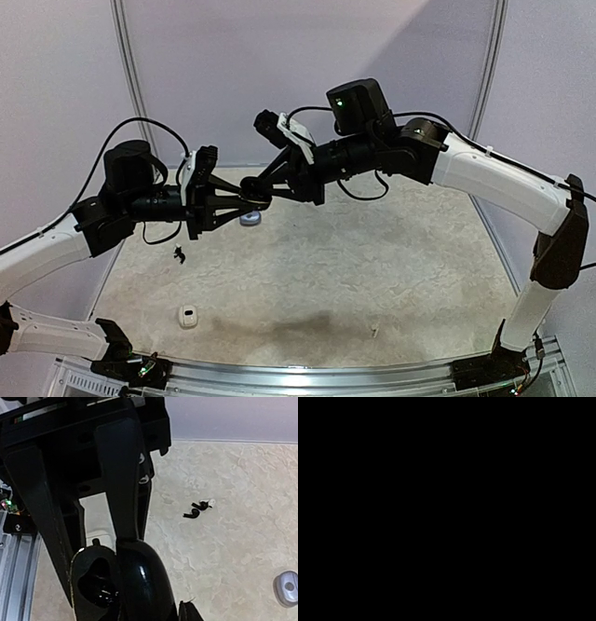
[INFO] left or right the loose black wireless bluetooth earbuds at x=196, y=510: right
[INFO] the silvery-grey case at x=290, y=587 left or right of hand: right
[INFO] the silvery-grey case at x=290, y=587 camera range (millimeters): 395
